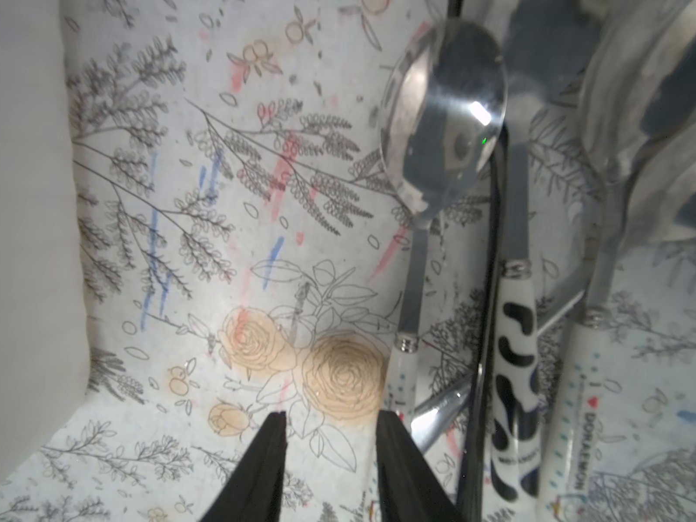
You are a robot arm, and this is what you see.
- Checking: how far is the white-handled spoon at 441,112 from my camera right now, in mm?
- The camera is 82 mm from the white-handled spoon at 441,112.
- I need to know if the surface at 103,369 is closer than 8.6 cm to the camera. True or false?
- false
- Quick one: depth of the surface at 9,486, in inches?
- That's 5.7 in.
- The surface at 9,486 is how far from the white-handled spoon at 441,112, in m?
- It's about 0.260 m.
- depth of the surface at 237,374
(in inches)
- Depth: 4.9 in.
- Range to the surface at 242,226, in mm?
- It's roughly 110 mm from the lens.
